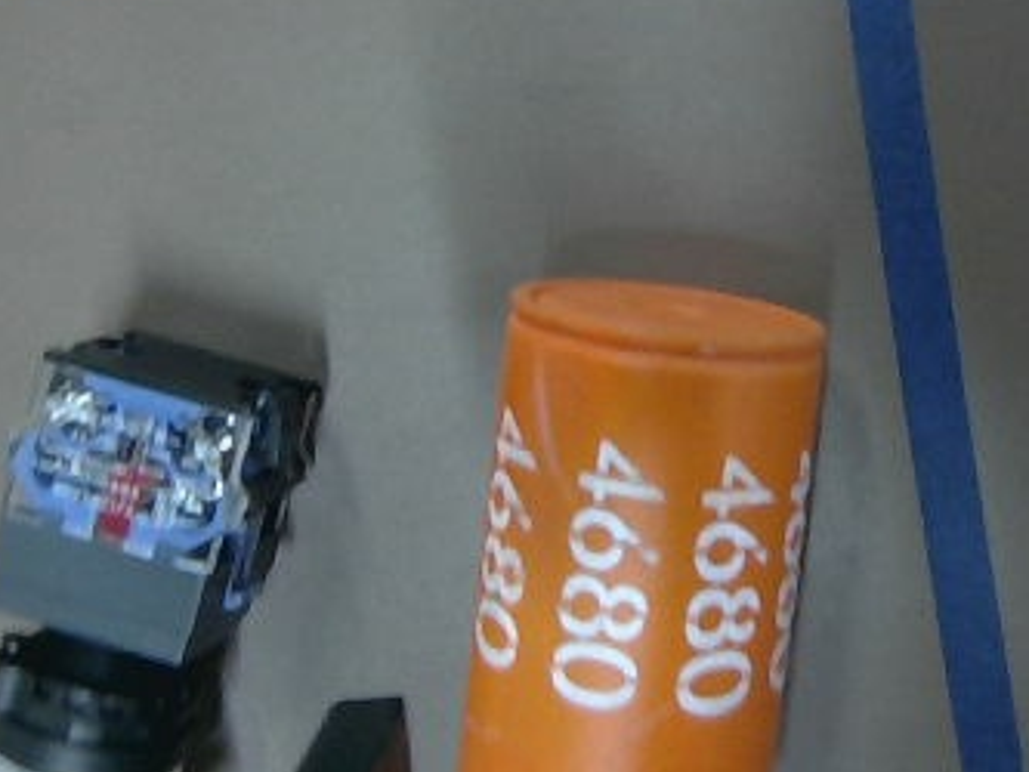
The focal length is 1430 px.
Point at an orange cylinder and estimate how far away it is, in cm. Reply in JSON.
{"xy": [659, 412], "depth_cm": 18.4}
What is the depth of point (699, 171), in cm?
22.8
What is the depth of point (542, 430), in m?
0.189
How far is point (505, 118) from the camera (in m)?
0.229
